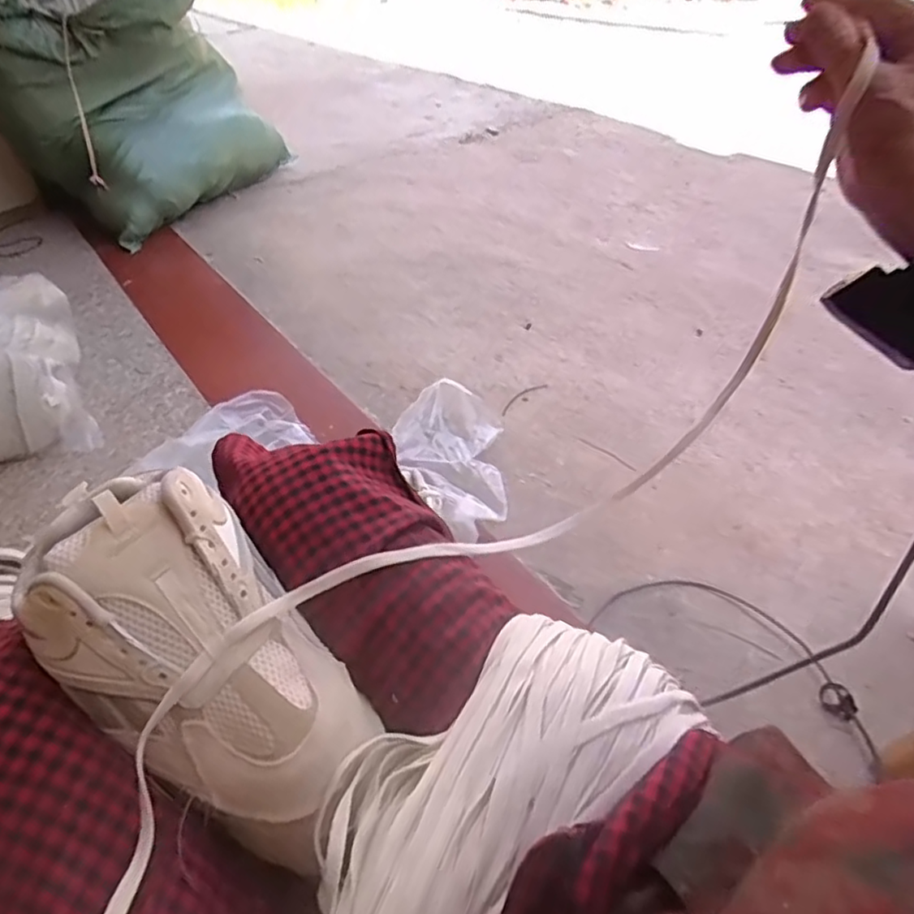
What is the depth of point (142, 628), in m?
0.28
